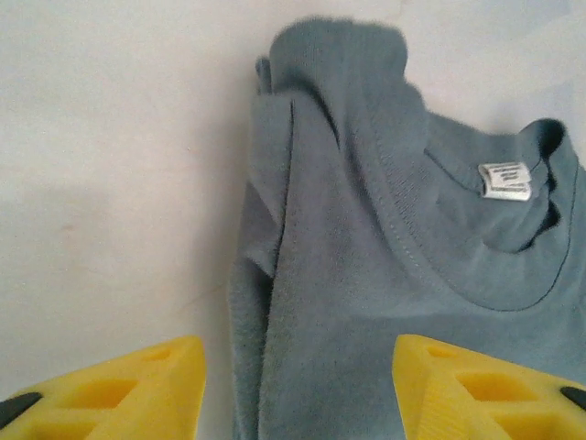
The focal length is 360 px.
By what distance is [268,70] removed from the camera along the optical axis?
0.130 meters

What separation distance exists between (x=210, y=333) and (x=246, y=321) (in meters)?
0.024

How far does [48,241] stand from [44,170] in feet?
0.068

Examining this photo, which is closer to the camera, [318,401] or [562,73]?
[318,401]

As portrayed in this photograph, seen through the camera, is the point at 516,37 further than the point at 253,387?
Yes

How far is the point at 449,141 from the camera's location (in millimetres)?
161

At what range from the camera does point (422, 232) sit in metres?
0.135

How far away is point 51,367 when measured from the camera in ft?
0.337

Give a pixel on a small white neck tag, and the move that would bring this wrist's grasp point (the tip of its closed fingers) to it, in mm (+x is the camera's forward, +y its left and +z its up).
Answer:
(506, 181), offset (68, -95, 52)

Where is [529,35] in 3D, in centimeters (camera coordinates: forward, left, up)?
(26.5, -17.6, 13.7)

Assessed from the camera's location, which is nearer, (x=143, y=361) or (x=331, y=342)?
(x=143, y=361)

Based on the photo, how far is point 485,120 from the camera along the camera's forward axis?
0.231 metres

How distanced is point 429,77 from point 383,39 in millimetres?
81

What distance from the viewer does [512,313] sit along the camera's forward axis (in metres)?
0.166

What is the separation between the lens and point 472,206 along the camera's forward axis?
0.156 metres

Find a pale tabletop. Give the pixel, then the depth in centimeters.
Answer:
(110, 165), 11.2 centimeters

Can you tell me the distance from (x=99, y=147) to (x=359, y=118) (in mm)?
85

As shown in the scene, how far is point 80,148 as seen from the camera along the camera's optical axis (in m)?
0.107

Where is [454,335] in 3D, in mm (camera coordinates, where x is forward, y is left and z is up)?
(150, -68, -49)
